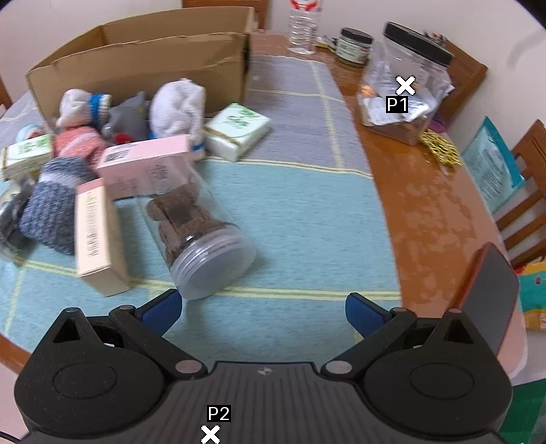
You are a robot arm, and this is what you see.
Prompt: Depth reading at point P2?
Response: approx. 3.5 cm

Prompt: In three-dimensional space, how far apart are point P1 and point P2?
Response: approx. 37.7 cm

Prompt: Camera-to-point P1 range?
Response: approx. 25.6 cm

